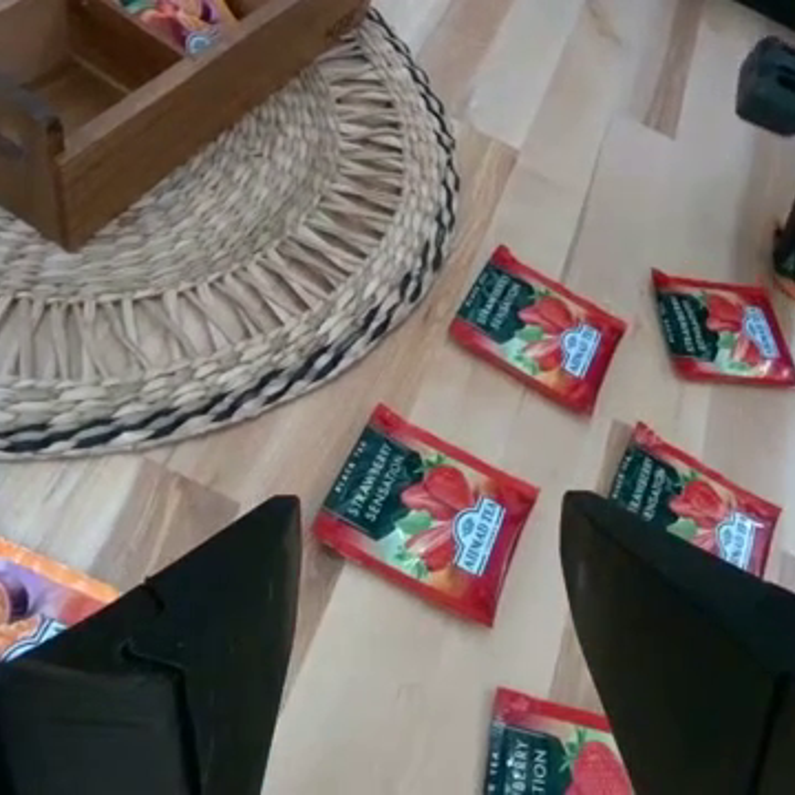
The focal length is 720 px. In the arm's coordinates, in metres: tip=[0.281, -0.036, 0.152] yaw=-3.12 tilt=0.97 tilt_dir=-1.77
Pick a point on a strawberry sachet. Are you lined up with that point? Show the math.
Strawberry sachet: at (422, 517)
Where the gripper would land if lowered straight down: (260, 715)
Error right in the picture ≈ 0.056 m
Error up in the picture ≈ 0.072 m
Picture right, in the arm's axes = (cos(yaw), sin(yaw)) = (cos(-3.12), sin(-3.12)) = (-1.000, -0.022)
Picture up, in the arm's axes = (-sin(yaw), cos(yaw)) = (0.022, -1.000)
Move = error right × picture right + error up × picture up = 0.056 × (-1.000, -0.022) + 0.072 × (0.022, -1.000) = (-0.054, -0.073) m
Target = tip + move = (0.281, -0.036) + (-0.054, -0.073) = (0.227, -0.109) m
Distance to move = √((-0.054)² + (-0.073)²) = 0.091 m
Lined up (within 0.02 m)? 0.091 ≥ 0.02, so no
